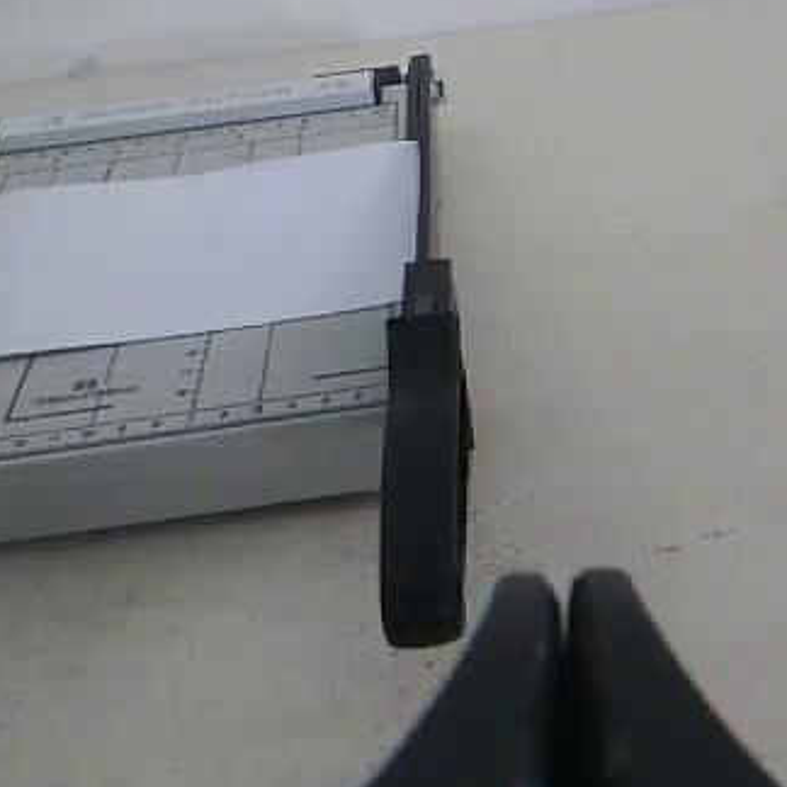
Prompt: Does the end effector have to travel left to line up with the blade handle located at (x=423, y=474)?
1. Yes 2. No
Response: 1

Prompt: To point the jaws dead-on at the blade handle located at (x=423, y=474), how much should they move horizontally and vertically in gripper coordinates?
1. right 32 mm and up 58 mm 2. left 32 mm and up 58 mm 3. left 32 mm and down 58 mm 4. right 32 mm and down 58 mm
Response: 3

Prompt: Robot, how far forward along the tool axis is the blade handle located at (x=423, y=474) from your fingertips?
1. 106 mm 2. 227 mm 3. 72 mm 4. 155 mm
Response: 4

